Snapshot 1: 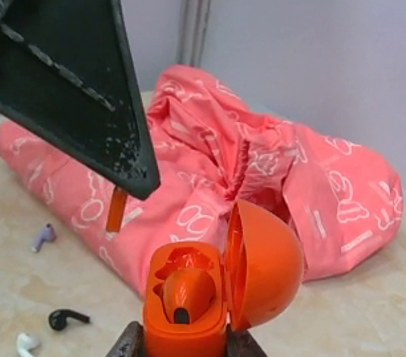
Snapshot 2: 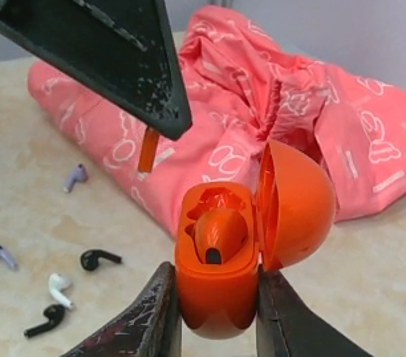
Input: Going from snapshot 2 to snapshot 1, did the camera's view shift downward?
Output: no
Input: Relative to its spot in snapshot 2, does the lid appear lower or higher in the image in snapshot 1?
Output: lower
